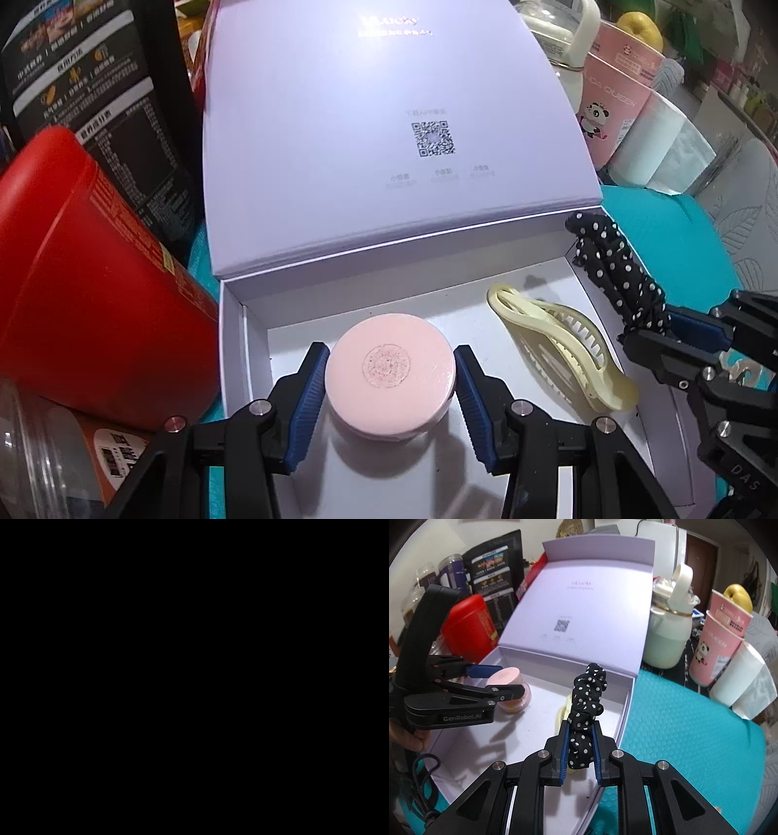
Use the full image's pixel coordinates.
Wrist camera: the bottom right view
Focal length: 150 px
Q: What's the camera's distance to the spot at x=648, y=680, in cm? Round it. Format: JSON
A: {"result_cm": 22}
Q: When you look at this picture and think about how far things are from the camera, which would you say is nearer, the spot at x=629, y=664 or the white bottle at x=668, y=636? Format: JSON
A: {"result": "spot at x=629, y=664"}
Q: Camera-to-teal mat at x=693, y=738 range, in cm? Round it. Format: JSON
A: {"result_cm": 15}
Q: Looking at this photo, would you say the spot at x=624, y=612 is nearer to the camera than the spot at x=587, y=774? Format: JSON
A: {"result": false}
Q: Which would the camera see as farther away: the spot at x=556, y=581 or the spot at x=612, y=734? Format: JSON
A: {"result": "spot at x=556, y=581"}
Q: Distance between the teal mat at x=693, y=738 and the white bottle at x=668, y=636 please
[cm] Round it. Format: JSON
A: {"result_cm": 16}
